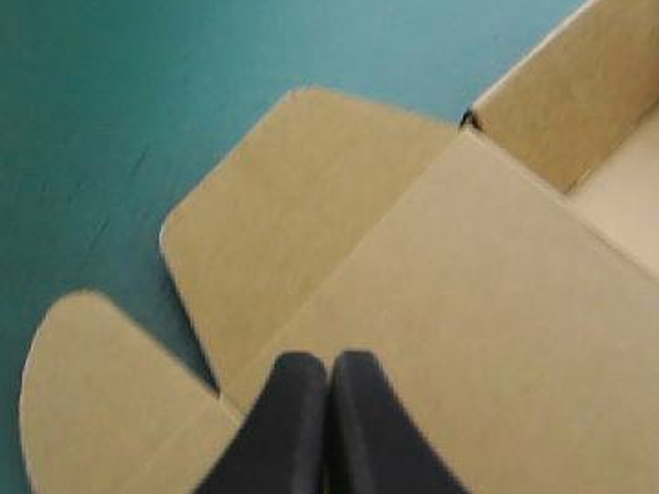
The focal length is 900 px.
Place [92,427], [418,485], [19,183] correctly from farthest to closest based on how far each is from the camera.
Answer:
[19,183]
[92,427]
[418,485]

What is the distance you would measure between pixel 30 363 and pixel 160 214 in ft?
0.357

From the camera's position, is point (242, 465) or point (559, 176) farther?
point (559, 176)

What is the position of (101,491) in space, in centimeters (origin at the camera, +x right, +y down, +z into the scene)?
(-10.9, 11.7, 44.4)

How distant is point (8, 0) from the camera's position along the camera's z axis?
0.581 meters

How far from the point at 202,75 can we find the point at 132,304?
0.160m

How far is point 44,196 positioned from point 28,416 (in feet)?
0.423

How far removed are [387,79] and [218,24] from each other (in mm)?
117

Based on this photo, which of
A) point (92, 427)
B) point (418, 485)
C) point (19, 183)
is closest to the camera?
point (418, 485)

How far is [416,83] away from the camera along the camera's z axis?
22.84 inches

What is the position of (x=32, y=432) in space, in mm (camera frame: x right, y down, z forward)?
(-149, 92, 460)

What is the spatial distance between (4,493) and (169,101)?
24.3 cm

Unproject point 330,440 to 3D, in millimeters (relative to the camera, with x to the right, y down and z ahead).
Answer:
(0, 21, 102)

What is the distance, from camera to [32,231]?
51.1 centimetres

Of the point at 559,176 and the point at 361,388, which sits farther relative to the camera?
the point at 559,176

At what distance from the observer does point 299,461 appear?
0.091 meters

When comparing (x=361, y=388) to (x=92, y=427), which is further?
(x=92, y=427)

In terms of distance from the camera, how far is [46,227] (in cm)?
51.3

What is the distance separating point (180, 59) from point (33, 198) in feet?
0.427

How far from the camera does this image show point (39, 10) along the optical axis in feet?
1.903

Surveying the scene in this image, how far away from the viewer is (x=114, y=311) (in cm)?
48.2

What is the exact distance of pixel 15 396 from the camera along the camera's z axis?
47.0 centimetres

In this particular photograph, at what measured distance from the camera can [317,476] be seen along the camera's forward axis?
9.5cm
